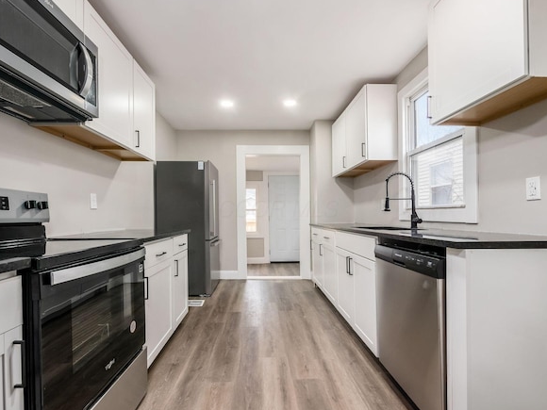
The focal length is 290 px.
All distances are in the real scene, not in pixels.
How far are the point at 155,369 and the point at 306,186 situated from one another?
3.37m

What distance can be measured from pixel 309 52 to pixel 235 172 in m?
2.50

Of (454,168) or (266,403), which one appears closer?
(266,403)

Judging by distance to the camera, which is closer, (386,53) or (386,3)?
(386,3)

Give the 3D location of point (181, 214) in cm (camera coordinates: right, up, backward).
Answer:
(-113, -12, -364)

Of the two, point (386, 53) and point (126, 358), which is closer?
point (126, 358)

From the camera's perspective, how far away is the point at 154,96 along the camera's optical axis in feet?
9.19

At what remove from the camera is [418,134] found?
2.73m

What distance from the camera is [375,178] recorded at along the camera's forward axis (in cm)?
353

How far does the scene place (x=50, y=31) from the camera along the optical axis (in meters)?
1.29

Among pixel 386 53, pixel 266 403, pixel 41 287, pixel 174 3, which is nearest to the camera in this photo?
pixel 41 287

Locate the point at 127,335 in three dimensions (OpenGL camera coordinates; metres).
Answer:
(-0.75, -0.67, -1.51)

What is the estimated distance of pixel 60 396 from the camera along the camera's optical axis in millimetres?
992

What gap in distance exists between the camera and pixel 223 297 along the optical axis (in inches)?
145

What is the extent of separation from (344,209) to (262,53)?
2502 millimetres

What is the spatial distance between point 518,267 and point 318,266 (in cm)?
290

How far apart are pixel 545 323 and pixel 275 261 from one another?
5814 mm

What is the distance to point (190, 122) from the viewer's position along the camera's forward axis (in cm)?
434

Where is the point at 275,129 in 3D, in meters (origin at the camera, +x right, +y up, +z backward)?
(0.04, 1.21, -4.73)

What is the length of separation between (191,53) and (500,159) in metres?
2.41

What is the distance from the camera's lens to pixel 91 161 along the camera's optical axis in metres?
2.29

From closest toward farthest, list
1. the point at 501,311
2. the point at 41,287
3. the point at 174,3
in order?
the point at 41,287 < the point at 501,311 < the point at 174,3

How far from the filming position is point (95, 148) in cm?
229
